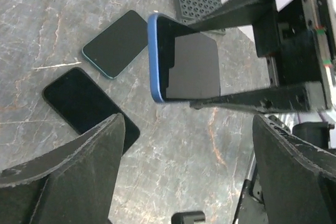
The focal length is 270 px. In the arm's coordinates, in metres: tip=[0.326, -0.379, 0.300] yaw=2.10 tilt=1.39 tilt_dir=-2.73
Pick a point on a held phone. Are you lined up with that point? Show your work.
Held phone: at (182, 66)
Going straight down, the gripper lands at: (80, 182)
Gap right in the picture: about 0.028 m
Gap up in the picture: about 0.071 m
Picture right, in the arm's axes = (cos(yaw), sin(yaw)) = (cos(2.10), sin(2.10)) = (-0.505, 0.863)
Picture up, in the arm's axes = (-sin(yaw), cos(yaw)) = (-0.863, -0.505)
Move = gap right * picture right + gap up * picture up = 0.028 * (-0.505, 0.863) + 0.071 * (-0.863, -0.505) = (-0.075, -0.012) m
New position = tip + move = (0.326, -0.379) + (-0.075, -0.012) = (0.251, -0.391) m
Length of the move = sqrt((-0.075)^2 + (-0.012)^2) = 0.076 m
Lined up (within 0.02 m)? 0.076 >= 0.02, so no
